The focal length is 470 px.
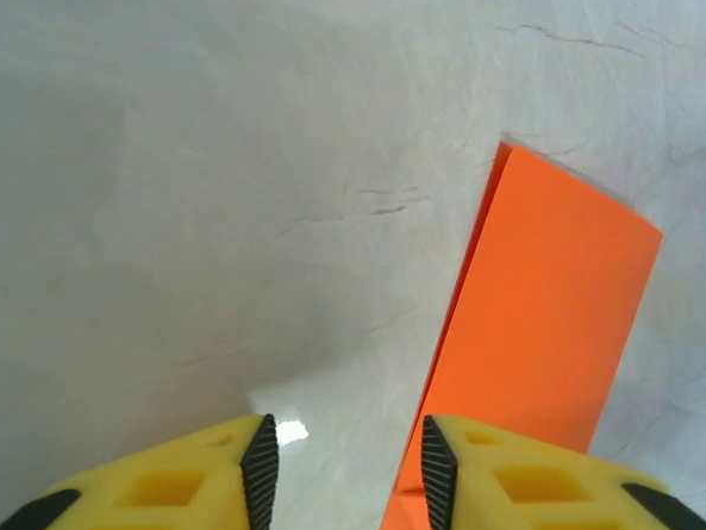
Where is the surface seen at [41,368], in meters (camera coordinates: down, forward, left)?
(0.016, 0.072, 0.049)

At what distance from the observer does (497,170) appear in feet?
0.408

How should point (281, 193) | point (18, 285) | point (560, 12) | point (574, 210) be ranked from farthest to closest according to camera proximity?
point (574, 210)
point (560, 12)
point (281, 193)
point (18, 285)

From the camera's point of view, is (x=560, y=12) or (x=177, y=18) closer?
(x=177, y=18)

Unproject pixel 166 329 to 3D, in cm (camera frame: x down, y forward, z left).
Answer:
(1.1, 8.3, 3.3)

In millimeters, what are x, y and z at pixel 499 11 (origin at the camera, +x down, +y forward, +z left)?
(-62, 114, -36)

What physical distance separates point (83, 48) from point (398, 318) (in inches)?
3.25

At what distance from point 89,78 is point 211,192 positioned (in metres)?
0.025

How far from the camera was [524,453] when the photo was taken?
7.3 centimetres

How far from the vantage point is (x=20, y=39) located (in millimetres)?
63

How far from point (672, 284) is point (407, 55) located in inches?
6.69

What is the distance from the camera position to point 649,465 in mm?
228

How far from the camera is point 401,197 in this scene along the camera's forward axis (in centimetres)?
10.7

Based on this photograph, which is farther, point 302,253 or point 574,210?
point 574,210

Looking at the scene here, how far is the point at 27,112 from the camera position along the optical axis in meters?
0.065

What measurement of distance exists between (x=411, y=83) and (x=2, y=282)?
85mm

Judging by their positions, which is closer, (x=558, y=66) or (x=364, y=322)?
(x=364, y=322)

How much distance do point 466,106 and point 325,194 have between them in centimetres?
4.5

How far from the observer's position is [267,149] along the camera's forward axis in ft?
0.285

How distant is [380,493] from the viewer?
0.403 ft

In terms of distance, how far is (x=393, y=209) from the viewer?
0.107 metres

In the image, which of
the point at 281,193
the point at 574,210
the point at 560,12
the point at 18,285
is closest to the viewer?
the point at 18,285

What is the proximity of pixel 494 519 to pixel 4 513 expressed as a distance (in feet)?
0.248
